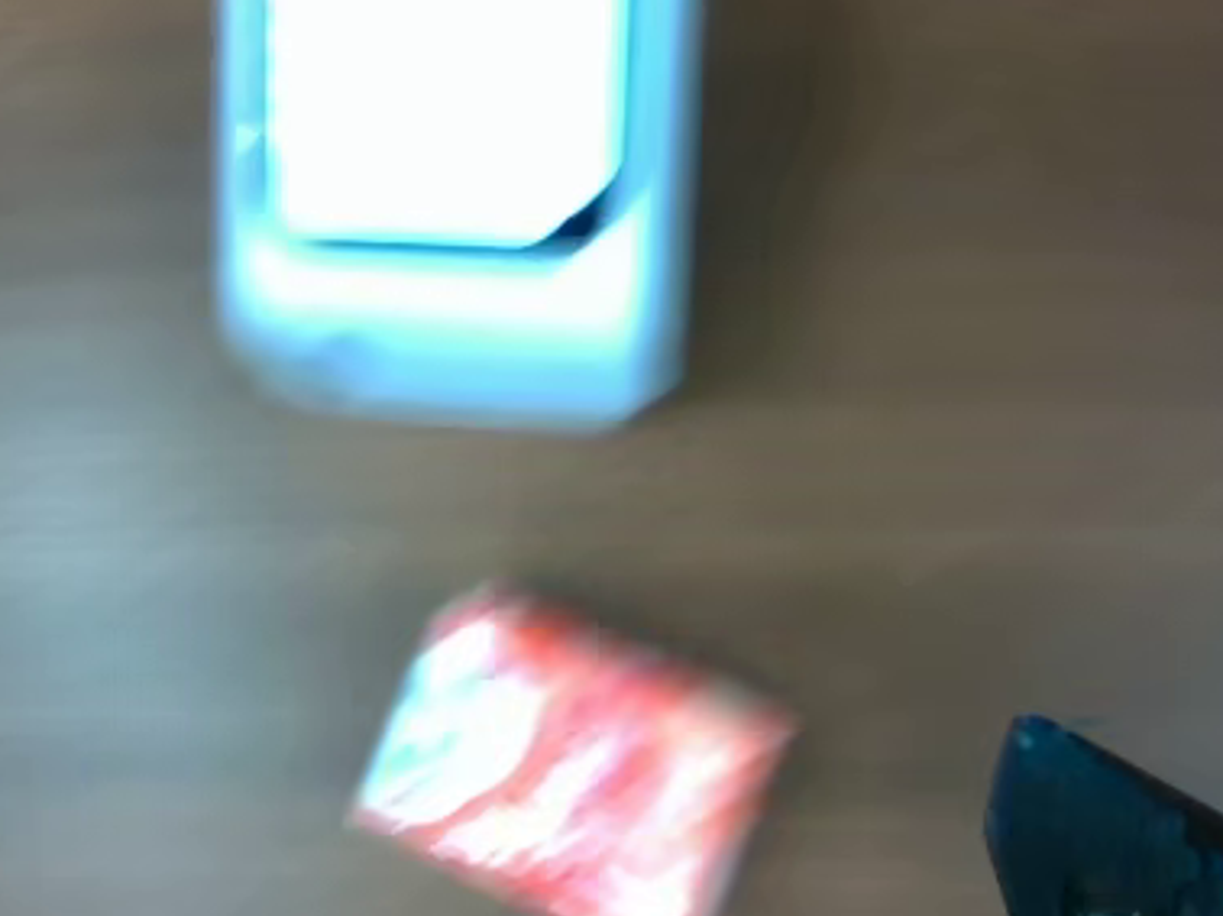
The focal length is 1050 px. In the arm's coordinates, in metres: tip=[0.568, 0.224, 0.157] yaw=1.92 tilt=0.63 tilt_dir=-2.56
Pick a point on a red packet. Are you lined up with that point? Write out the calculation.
Red packet: pixel (577, 759)
Spot straight below the gripper: (590, 655)
Gap right in the picture ≈ -0.003 m
Gap up in the picture ≈ -0.022 m
Picture right, in the arm's axes = (cos(yaw), sin(yaw)) = (cos(1.92), sin(1.92)) = (-0.342, 0.940)
Picture up, in the arm's axes = (-sin(yaw), cos(yaw)) = (-0.940, -0.342)
Move = gap right × picture right + gap up × picture up = -0.003 × (-0.342, 0.940) + (-0.022) × (-0.940, -0.342) = (0.022, 0.005) m
New position = tip + move = (0.568, 0.224) + (0.022, 0.005) = (0.590, 0.229) m
Length of the move = √(0.022² + 0.005²) = 0.023 m
Lined up (within 0.02 m)? 0.023 ≥ 0.02, so no
